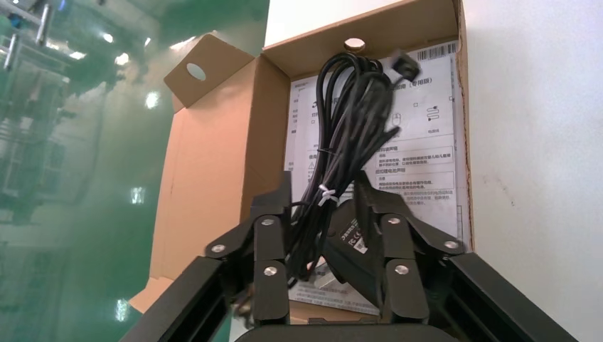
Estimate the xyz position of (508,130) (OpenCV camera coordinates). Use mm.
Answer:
(150, -33, 224)

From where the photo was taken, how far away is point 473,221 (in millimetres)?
220

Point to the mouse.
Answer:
(356, 246)

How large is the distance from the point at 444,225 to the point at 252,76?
219mm

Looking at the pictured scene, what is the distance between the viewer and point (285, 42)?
29.4 centimetres

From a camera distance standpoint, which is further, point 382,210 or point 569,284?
point 569,284

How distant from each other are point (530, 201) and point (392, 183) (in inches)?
3.75

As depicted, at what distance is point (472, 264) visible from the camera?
0.318 feet

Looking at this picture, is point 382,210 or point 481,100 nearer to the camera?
point 382,210

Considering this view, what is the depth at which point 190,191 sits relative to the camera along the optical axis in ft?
1.19

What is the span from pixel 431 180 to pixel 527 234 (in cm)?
7.2

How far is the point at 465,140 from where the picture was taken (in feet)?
0.77

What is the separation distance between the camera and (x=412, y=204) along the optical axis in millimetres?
249

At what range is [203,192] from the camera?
33.8 cm

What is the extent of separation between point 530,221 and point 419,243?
144 millimetres

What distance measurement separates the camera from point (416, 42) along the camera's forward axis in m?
0.27

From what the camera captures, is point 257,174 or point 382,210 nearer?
point 382,210

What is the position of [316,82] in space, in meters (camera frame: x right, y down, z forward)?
(0.014, -0.089, 0.299)
